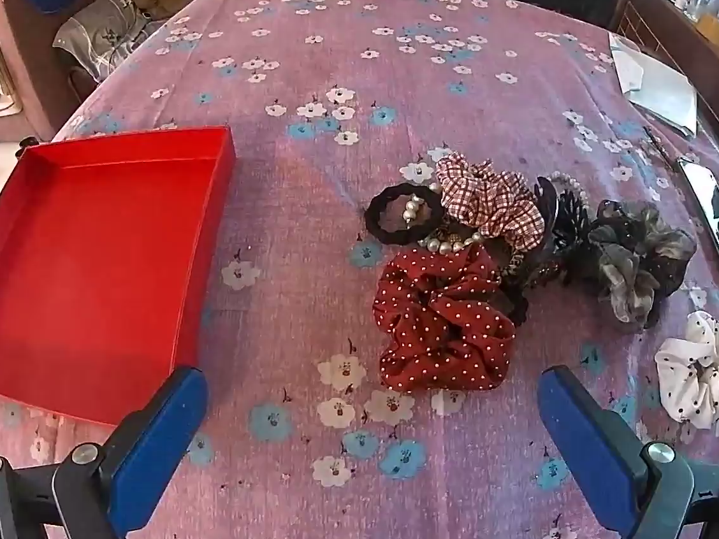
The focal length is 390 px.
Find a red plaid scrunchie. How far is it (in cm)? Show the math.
Pixel: (452, 342)
Endpoints: (437, 254), (450, 388)
Size in pixels = sqrt((450 - 437)^2 + (388 - 254)^2) = 135 px
Actual size ≈ 7.8 cm
Depth = focal length * actual size / size in pixels = 390 * 7.8 / 135 = 22.5 cm
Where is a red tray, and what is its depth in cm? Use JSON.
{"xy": [76, 311], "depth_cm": 22.6}
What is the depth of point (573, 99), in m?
0.406
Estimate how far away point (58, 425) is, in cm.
18.3
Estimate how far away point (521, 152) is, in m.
0.343
